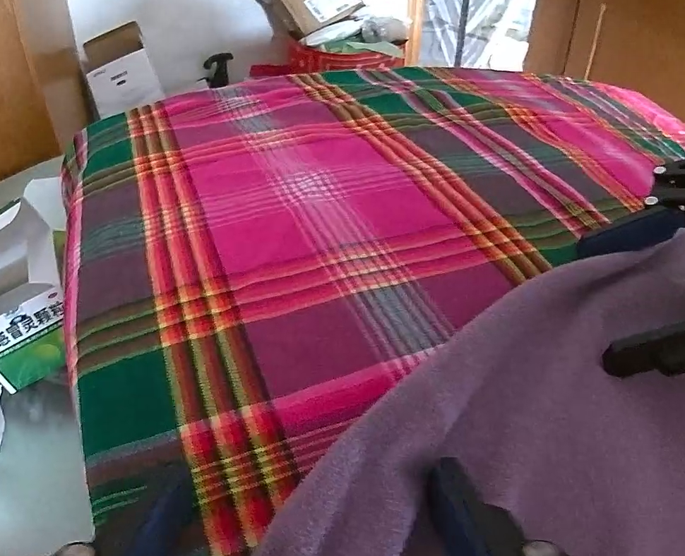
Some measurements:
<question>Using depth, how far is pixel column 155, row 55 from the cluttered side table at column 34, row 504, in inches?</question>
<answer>Roughly 46.1 in in a straight line.</answer>
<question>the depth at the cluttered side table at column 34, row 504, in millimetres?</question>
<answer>The depth is 205 mm.</answer>
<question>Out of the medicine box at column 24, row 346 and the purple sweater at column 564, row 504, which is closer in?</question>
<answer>It looks like the purple sweater is nearer.</answer>
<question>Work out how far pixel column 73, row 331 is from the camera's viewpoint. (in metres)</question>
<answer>Estimated at 0.157 m.</answer>
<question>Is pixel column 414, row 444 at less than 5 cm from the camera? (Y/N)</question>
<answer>N</answer>
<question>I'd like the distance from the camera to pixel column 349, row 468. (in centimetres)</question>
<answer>About 10.3 cm from the camera.</answer>
